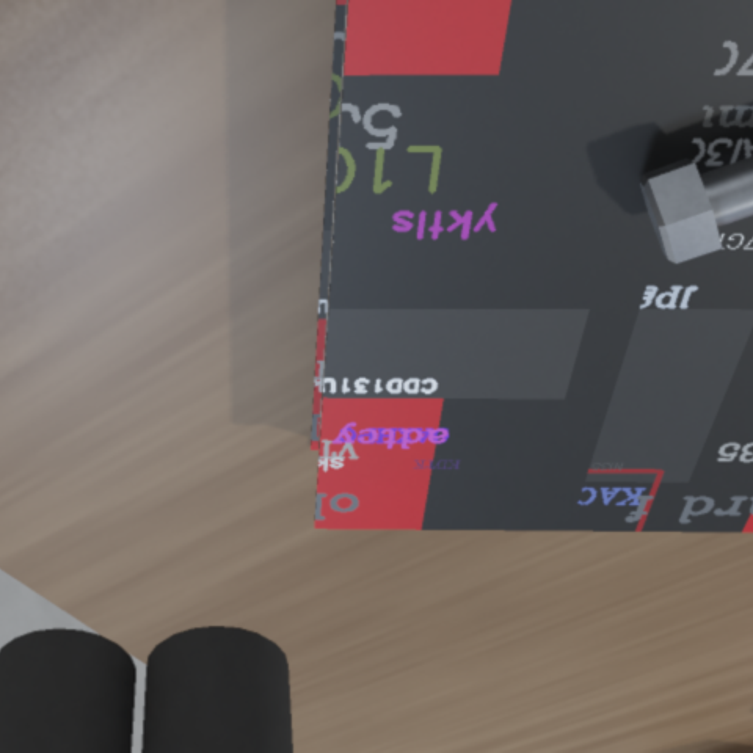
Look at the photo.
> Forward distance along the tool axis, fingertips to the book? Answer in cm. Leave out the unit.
7.9
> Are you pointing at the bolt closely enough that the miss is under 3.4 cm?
no
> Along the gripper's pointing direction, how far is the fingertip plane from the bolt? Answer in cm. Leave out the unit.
6.9
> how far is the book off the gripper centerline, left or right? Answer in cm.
6.2 right
